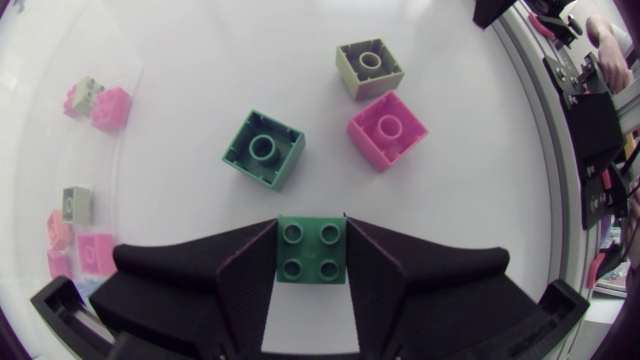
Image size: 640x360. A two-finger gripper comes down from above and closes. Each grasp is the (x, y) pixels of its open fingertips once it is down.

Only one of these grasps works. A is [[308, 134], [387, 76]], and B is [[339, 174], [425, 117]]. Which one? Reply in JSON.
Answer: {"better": "B", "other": "slips"}

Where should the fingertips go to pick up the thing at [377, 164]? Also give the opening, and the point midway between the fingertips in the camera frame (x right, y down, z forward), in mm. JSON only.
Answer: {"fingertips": [[341, 176], [421, 112]], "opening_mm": 67, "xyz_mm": [44, -13, 125]}

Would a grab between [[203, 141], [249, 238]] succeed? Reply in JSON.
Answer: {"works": false, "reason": "slips"}

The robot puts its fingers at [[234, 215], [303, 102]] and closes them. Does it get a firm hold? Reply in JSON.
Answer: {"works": true}

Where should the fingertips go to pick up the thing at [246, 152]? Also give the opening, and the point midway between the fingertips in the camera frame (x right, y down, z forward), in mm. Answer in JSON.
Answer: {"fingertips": [[230, 136], [311, 178]], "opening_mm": 55, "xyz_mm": [-24, -4, 125]}

